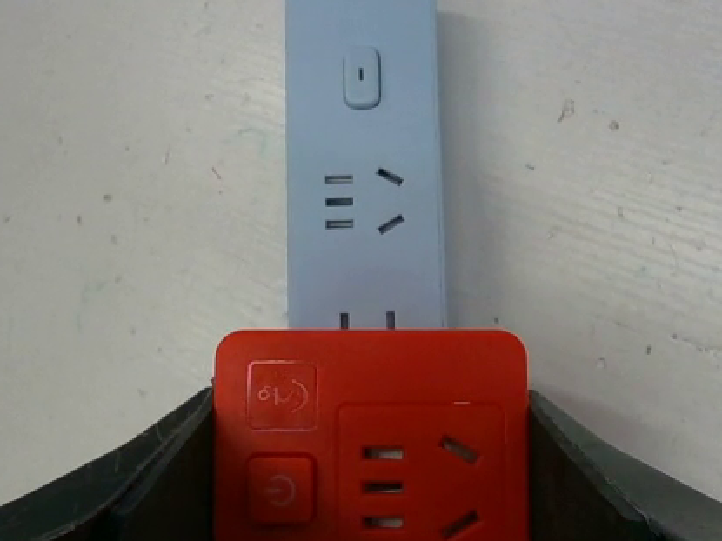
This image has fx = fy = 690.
Question: Is pixel (441, 315) nearer the camera than the red adapter at (401, 420), or is it the reverse?
A) the red adapter at (401, 420)
B) pixel (441, 315)
Answer: A)

Question: How long would a straight line from pixel (453, 162) to the red adapter at (401, 420) be?
A) 56 mm
B) 246 mm
C) 118 mm
Answer: C)

Question: does pixel (140, 305) exceed 300 mm in distance from the camera
A) Yes
B) No
Answer: B)

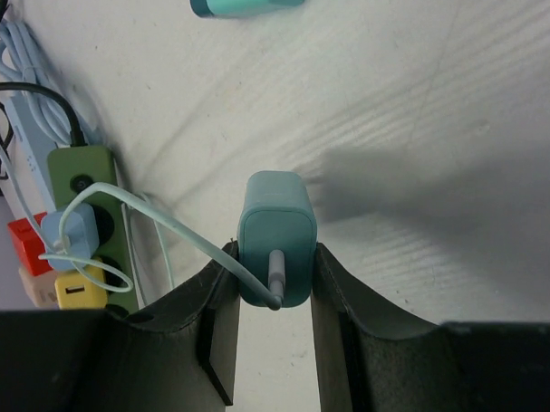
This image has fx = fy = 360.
Question: Is pixel (336, 90) nearer the camera than the light-blue plug at (69, 234), or is it the reverse?
A) the light-blue plug at (69, 234)
B) pixel (336, 90)
Answer: B)

Question: How long would a straight line from pixel (493, 377) to the light-blue plug at (69, 234) be?
A) 160 mm
B) 95 mm
C) 268 mm
Answer: C)

Question: does pixel (496, 108) exceed 300 mm in distance from the camera
A) Yes
B) No
Answer: B)

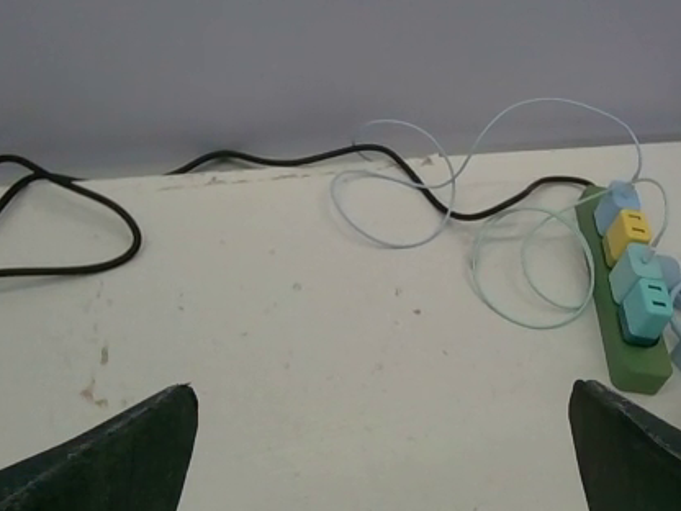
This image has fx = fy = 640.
Question: Is the green power strip at (635, 364) nearer the camera than pixel (491, 249), or is it the reverse?
A) pixel (491, 249)
B) the green power strip at (635, 364)
Answer: B)

Question: How long would a straight line from pixel (640, 28) to the green power strip at (635, 364) be?
A) 247 mm
B) 418 mm
Answer: B)

Question: does pixel (180, 315) exceed 800 mm in distance from the camera
A) No
B) Yes
Answer: A)

